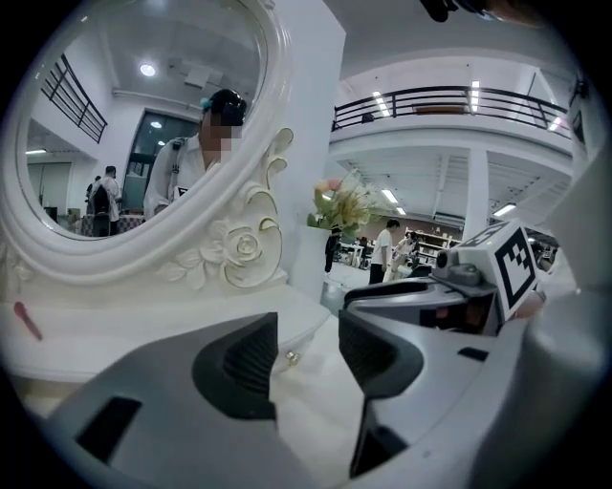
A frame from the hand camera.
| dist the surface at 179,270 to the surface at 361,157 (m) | 2.905 |
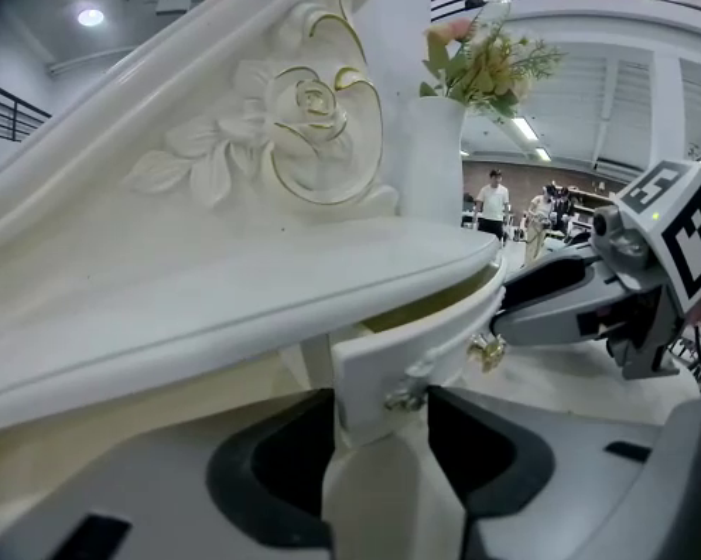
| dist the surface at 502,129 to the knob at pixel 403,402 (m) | 4.793 |
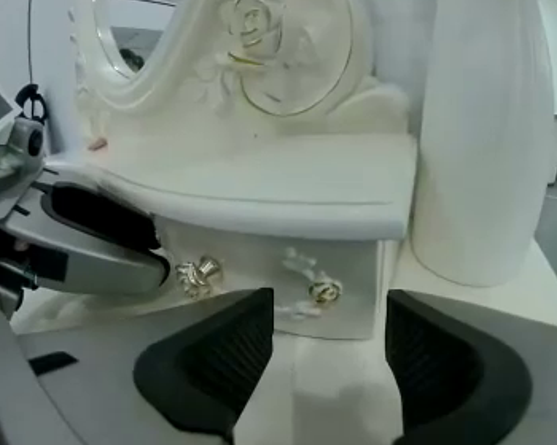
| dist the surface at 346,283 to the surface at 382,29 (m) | 0.204 |
